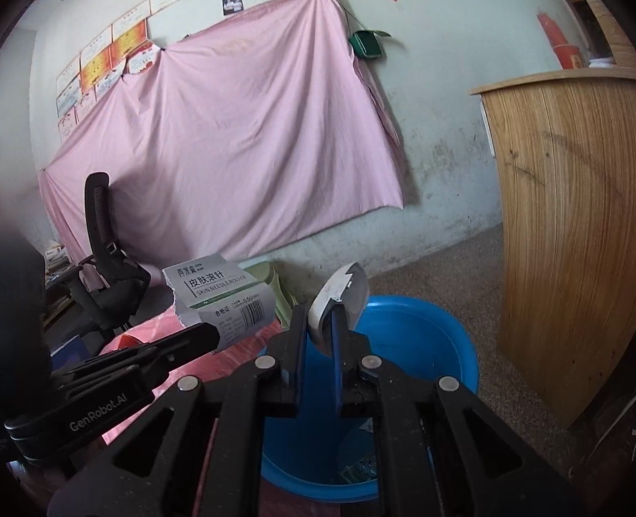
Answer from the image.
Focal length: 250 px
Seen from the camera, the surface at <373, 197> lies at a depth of 108.5 centimeters.
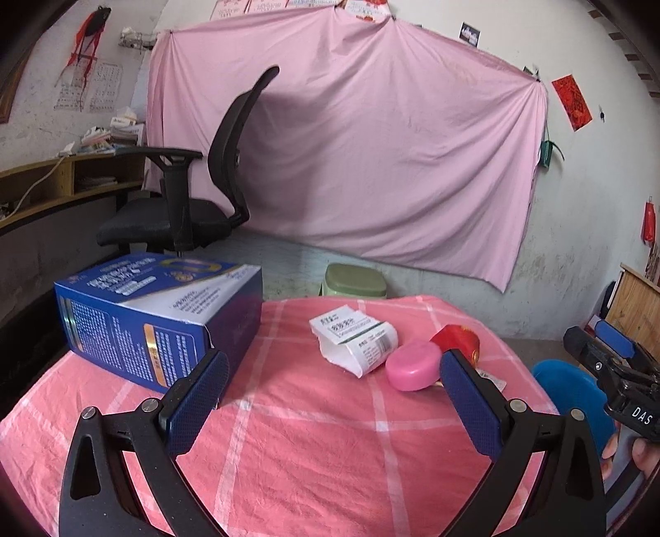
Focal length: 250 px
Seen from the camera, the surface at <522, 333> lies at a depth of 120.4 centimeters.
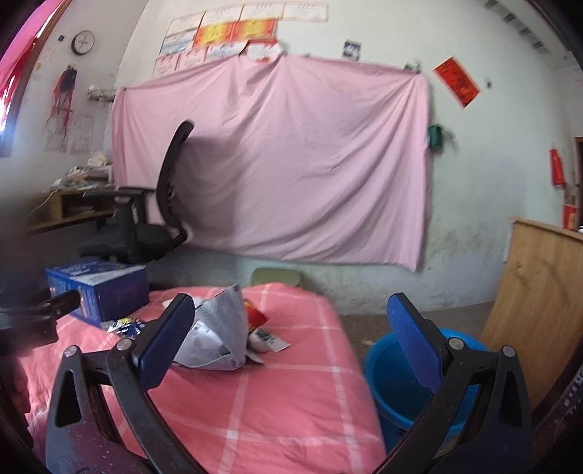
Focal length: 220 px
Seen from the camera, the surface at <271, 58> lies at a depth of 93.0 centimeters.
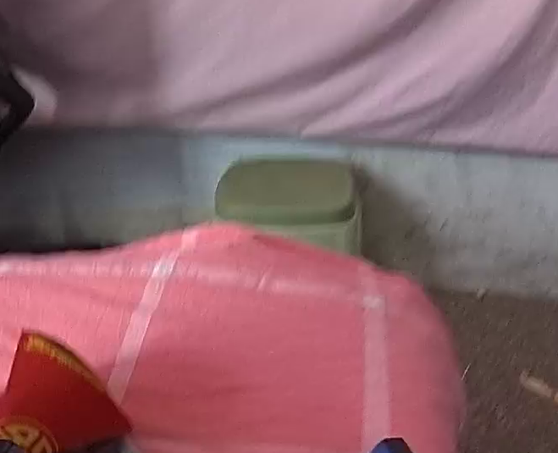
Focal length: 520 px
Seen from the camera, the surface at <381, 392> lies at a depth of 19.3 centimeters.
